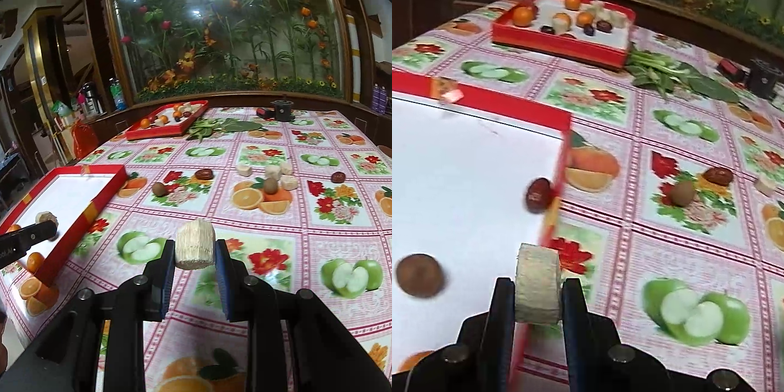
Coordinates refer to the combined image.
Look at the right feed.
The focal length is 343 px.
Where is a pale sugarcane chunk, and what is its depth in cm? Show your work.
Pixel: (538, 284)
Edge pixels: (515, 284), (560, 285)
Size in the image = sqrt((560 - 515)**2 + (285 - 284)**2) = 45 px
Physical size ~ 1.6 cm
Depth = focal length * physical size / size in the image = 343 * 1.6 / 45 = 12.2 cm
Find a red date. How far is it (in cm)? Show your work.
Pixel: (539, 193)
Edge pixels: (530, 213), (547, 179)
Size in the image = sqrt((547 - 530)**2 + (213 - 179)**2) = 38 px
Physical size ~ 2.4 cm
Depth = focal length * physical size / size in the image = 343 * 2.4 / 38 = 21.7 cm
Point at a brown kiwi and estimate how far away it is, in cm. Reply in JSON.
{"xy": [420, 274], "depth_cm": 15.4}
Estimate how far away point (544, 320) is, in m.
0.115
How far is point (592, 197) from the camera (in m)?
0.247
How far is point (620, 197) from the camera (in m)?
0.251
